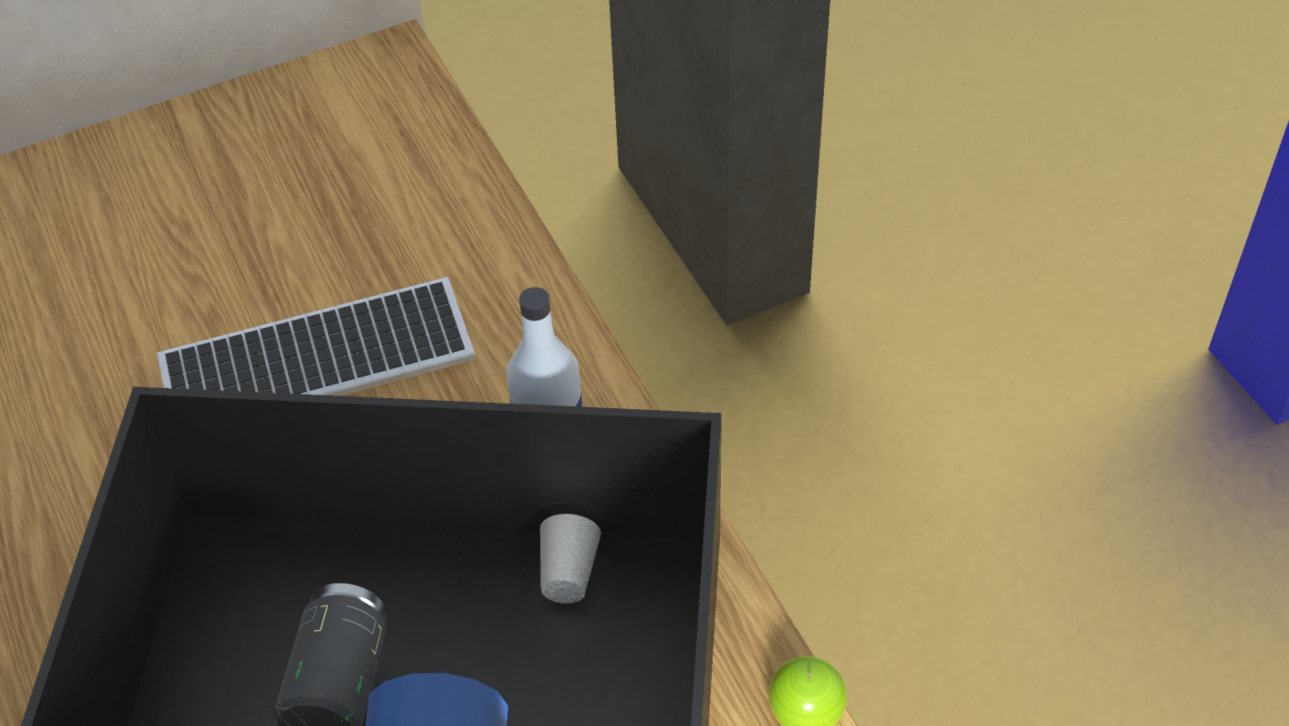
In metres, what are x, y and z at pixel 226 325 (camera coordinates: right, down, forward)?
(-0.507, -0.045, 2.116)

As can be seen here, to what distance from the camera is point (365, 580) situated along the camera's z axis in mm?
1879

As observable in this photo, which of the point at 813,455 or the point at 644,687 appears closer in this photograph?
the point at 644,687

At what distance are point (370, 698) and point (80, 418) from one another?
1029mm

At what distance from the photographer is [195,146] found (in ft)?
7.593

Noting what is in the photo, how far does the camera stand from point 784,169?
2853 millimetres

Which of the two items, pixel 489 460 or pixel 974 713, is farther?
pixel 974 713

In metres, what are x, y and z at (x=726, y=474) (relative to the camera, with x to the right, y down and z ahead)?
(0.137, 0.184, 2.897)

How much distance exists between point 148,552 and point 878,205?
180.9 cm

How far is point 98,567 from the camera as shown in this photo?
168.0cm

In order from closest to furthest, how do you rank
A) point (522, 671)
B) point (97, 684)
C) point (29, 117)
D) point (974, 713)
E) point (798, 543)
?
point (97, 684) < point (522, 671) < point (29, 117) < point (974, 713) < point (798, 543)

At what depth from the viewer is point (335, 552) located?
1.903m

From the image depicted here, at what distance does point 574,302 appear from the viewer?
2.123 m

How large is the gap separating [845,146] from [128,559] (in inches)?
76.84

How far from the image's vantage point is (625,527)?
1.893 meters

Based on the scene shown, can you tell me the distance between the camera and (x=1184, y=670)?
2646 mm

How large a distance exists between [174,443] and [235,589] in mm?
173
